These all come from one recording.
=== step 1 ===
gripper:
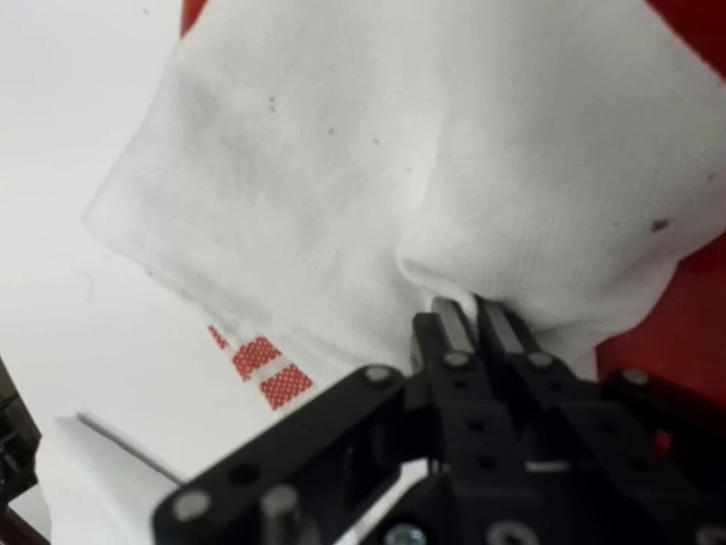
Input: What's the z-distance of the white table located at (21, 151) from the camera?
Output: 27.4 cm.
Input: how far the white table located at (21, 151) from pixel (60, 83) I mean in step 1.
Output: 5.0 cm.
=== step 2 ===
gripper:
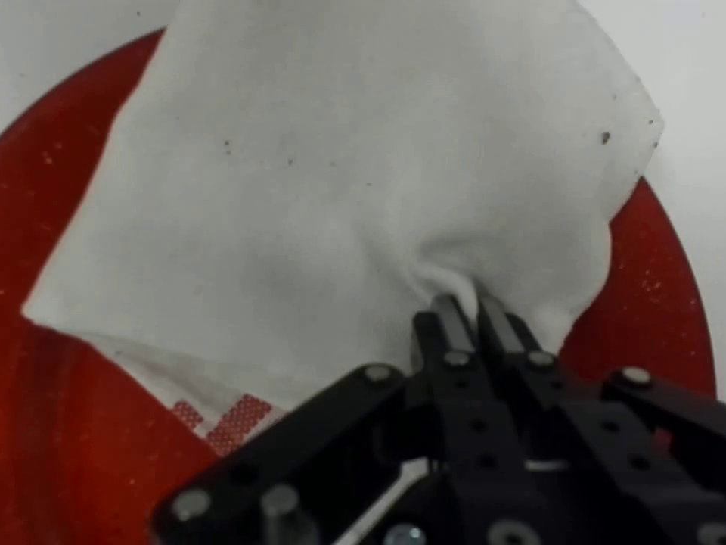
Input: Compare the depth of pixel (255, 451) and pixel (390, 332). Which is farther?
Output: Pixel (390, 332).
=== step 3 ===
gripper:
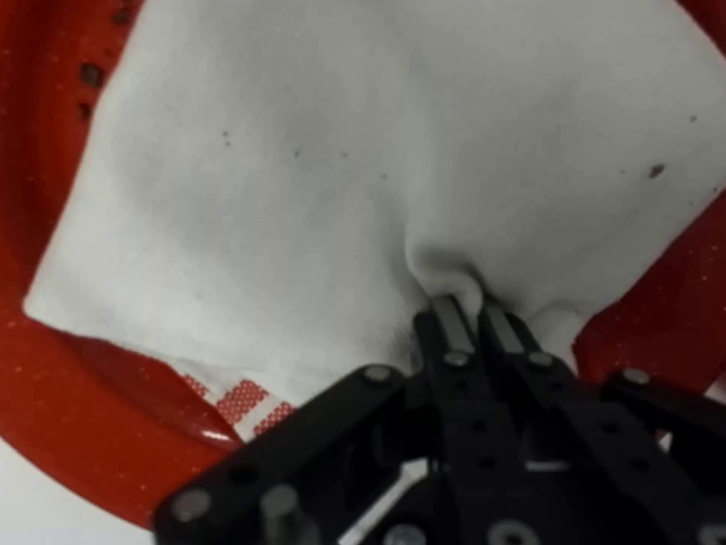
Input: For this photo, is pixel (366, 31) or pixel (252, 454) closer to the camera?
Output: Pixel (252, 454).
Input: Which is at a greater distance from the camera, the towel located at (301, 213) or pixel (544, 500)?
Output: The towel located at (301, 213).
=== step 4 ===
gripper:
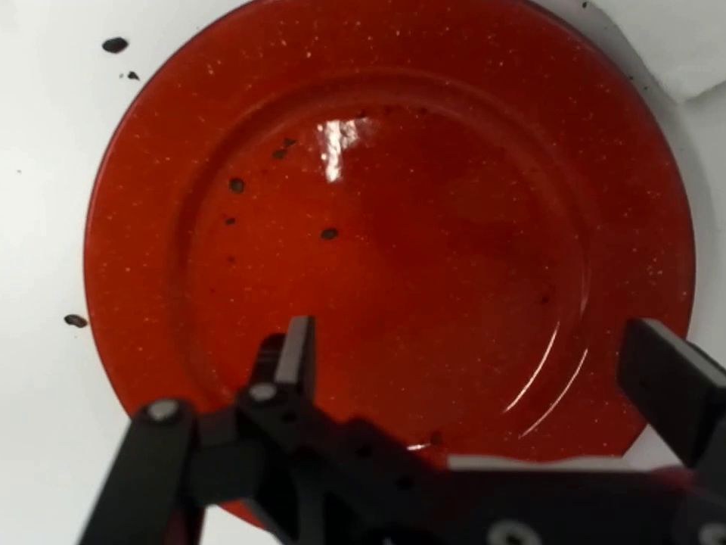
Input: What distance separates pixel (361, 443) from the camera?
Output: 9.3 cm.
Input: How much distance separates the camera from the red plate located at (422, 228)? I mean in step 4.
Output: 24.6 cm.
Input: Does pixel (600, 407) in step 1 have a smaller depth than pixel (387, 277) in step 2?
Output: Yes.
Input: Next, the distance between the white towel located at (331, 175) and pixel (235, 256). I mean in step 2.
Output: 4.0 cm.
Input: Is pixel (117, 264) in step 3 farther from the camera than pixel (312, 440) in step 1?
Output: Yes.
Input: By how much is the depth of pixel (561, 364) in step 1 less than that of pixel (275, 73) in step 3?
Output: 2.6 cm.
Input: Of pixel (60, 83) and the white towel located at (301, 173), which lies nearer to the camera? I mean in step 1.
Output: The white towel located at (301, 173).
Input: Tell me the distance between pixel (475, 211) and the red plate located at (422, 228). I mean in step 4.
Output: 2.4 cm.
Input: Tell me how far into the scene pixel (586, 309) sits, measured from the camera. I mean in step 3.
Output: 17.4 cm.
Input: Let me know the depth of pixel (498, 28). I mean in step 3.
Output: 15.2 cm.
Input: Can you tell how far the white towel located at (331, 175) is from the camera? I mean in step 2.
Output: 17.4 cm.
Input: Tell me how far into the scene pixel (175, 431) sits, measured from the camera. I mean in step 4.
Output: 10.0 cm.
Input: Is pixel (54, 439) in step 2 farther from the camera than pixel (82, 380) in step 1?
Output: No.
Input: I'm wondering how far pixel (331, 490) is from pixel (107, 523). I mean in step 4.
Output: 3.4 cm.
